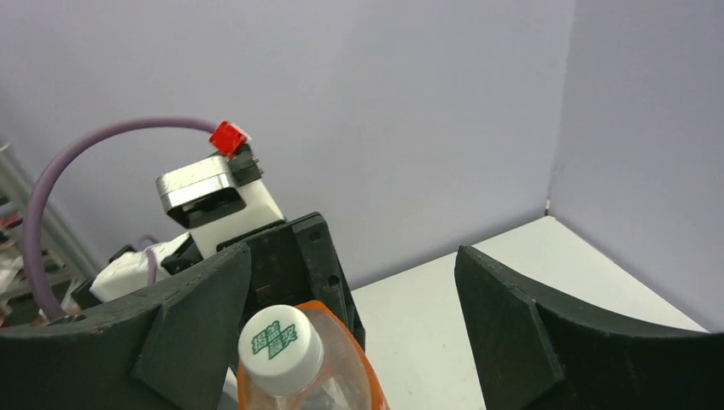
The camera defines the axes x right, y down, z forward. What's the position of the bottle relative to it in cm?
Answer:
[-2.1, 6.3, 14.1]
